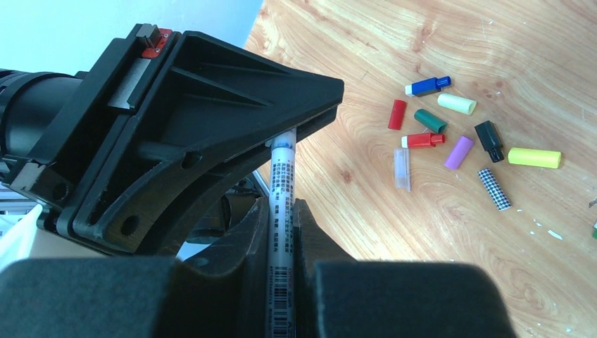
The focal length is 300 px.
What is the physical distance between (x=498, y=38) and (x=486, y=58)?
0.058 feet

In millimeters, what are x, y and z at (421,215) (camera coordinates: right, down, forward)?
(123, 47, 295)

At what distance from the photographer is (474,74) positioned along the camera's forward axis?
268 mm

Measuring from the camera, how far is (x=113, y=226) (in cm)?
10.0

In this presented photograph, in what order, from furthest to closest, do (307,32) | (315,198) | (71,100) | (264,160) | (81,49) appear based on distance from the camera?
1. (81,49)
2. (307,32)
3. (315,198)
4. (264,160)
5. (71,100)

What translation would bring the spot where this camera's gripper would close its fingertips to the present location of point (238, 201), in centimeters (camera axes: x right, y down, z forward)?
(-7.9, 3.1, 29.8)

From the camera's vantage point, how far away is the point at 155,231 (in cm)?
13.2

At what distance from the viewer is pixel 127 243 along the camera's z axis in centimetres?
10.9

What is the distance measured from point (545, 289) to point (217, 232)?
1.098 feet

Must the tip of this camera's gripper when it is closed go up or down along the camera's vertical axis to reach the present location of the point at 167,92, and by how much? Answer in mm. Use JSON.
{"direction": "up", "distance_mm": 51}

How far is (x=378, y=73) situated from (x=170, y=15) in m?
0.39

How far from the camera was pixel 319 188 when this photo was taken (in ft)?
1.30

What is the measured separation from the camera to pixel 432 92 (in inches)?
11.43

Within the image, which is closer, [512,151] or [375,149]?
[512,151]

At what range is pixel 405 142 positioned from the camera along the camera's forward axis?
30.1 centimetres

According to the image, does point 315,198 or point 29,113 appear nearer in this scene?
point 29,113

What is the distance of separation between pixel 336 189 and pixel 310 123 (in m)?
0.23

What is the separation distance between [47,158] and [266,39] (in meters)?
0.46

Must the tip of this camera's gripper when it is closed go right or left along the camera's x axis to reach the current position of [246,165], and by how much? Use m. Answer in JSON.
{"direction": "left", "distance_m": 0.019}

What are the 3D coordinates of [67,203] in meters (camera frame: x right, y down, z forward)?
(-0.076, 0.012, 0.100)

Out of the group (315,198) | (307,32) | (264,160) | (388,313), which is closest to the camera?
(388,313)

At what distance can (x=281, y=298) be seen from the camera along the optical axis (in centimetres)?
10.5

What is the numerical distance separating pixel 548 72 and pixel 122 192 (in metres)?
0.29

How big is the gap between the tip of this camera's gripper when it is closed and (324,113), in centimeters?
5.3

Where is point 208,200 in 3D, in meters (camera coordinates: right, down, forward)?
(-0.043, 0.016, 0.148)

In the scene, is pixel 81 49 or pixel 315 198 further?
pixel 81 49

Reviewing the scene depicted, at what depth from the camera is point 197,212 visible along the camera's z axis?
147mm
